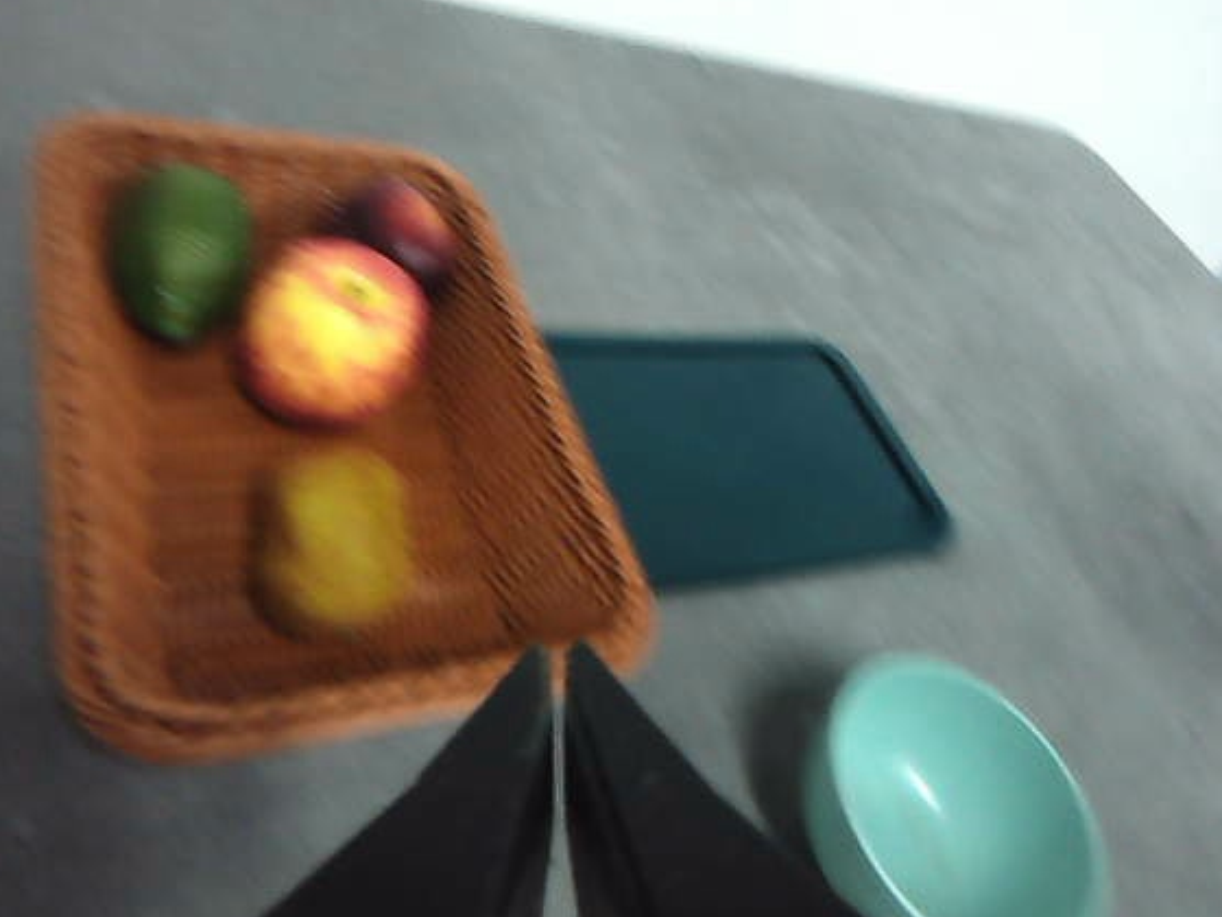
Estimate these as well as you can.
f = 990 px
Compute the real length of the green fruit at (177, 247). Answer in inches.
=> 2.9 inches.
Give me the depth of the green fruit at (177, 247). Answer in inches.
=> 15.4 inches.
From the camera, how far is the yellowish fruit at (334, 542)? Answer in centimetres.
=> 33.8 centimetres.
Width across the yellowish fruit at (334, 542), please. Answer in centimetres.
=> 4.9 centimetres.
